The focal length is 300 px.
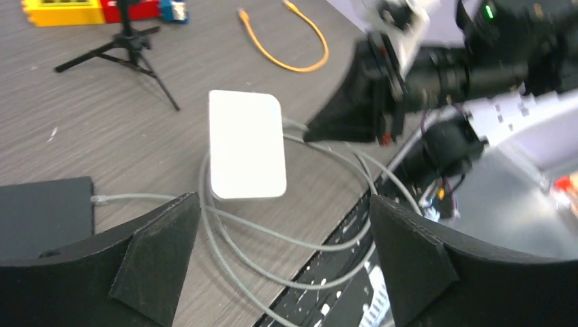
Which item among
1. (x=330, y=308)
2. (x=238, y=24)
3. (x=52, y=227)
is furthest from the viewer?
(x=238, y=24)

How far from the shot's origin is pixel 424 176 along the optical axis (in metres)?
0.514

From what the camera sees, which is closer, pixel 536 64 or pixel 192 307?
pixel 536 64

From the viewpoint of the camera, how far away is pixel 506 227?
56.8 centimetres

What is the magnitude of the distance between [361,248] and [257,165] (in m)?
0.264

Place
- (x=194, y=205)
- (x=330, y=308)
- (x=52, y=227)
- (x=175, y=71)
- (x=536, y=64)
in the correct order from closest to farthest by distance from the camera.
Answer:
(x=194, y=205)
(x=536, y=64)
(x=52, y=227)
(x=330, y=308)
(x=175, y=71)

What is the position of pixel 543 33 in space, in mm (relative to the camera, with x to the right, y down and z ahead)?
(185, -96, 211)

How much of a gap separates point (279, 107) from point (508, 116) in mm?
343

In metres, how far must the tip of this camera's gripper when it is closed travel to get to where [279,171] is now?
0.135

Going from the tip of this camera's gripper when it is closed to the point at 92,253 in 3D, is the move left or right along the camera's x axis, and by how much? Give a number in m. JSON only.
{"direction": "left", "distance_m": 0.047}

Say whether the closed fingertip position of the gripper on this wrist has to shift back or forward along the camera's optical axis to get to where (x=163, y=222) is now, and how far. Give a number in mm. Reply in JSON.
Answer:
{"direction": "back", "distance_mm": 42}

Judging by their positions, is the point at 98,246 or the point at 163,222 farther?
the point at 163,222

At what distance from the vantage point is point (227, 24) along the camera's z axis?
23.70 inches

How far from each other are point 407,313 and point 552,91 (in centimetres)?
27.2

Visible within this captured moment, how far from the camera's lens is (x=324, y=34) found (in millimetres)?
683

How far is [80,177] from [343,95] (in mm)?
333

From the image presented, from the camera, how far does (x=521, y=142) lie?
26.59 inches

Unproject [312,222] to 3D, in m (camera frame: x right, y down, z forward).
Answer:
(0.037, 0.088, 0.455)

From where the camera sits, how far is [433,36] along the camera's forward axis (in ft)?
2.197

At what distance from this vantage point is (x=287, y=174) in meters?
0.481

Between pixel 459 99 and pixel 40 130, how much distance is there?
513 mm

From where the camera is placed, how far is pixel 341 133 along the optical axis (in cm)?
31.9

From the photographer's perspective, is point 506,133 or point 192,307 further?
point 506,133

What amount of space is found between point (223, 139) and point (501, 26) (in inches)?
9.36

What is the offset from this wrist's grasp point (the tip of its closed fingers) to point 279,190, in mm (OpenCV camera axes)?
(-6, 6, 130)

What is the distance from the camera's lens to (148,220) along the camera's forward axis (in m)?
0.104

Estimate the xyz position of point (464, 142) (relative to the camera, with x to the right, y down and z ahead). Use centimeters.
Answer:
(25.8, -3.3, 42.9)
